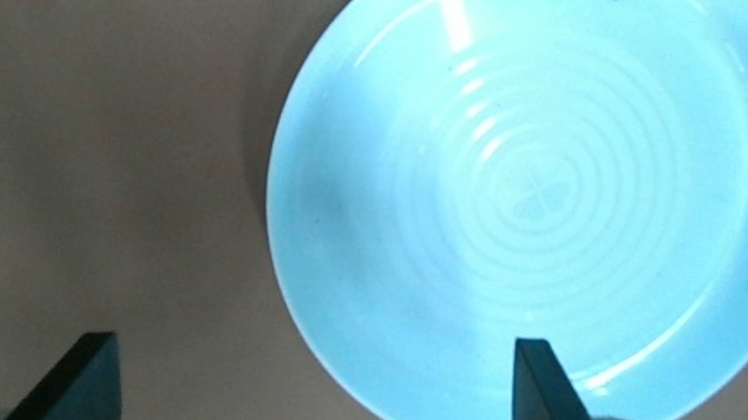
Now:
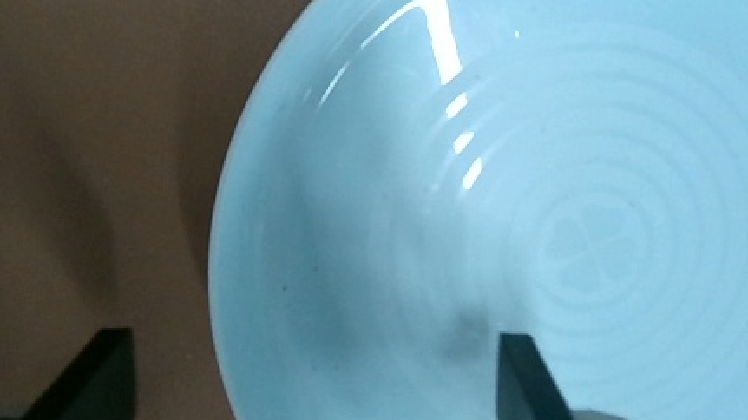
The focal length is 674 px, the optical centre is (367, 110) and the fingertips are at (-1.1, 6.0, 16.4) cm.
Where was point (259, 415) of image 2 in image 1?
[305, 308]
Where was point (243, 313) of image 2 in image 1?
[292, 238]
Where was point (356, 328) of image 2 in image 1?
[368, 249]
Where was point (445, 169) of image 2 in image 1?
[430, 134]
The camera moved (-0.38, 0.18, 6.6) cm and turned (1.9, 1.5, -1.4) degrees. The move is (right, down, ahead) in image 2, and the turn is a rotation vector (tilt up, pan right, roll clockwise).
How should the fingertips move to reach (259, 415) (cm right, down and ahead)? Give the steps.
Same point in image 1: (305, 308)
Lens distortion: small
Without the rotation = (305, 308) rotated by (-1.9, -1.5, 1.4) degrees = (281, 331)
Shift in y = 331 - 415 = -84 px
Pixels from centre = 331 - 110 = 221 px
Depth = (focal length * move down - pixels from centre * move ahead) / shift = (674 * 0.18 - 221 * 6.6) / (-84) = (121.32 - 1458.6) / (-84) = -1337.28 / (-84) = 15.9 cm
Right of the camera = (x - centre x) * depth / focal length = (259 - 367) * 15.9 / 674 = -2.5 cm
Down from the camera = (y - centre y) * depth / focal length = (415 - 110) * 15.9 / 674 = 7.2 cm
Offset = (right, down, depth) - fingertips = (-2.5, 7.2, 15.9) - (-1.1, 6.0, 16.4) = (-1.4, 1.2, -0.5) cm
If I closed now, would that point be between the fingertips? maybe
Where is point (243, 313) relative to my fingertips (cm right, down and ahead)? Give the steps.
Same point in image 1: (292, 238)
Lens distortion: small
Without the rotation = (292, 238) rotated by (-1.9, -1.5, 1.4) degrees = (270, 260)
Shift in y = 260 - 313 = -53 px
Pixels from centre = 260 - 110 = 150 px
Depth = (focal length * move down - pixels from centre * move ahead) / shift = (674 * 0.18 - 150 * 6.6) / (-53) = (121.32 - 990) / (-53) = -868.68 / (-53) = 16.4 cm
Right of the camera = (x - centre x) * depth / focal length = (243 - 367) * 16.4 / 674 = -3.0 cm
Down from the camera = (y - centre y) * depth / focal length = (313 - 110) * 16.4 / 674 = 4.9 cm
Offset = (right, down, depth) - fingertips = (-3.0, 4.9, 16.4) - (-1.1, 6.0, 16.4) = (-1.9, -1.1, 0.0) cm
If I closed now, would that point be between the fingertips? maybe
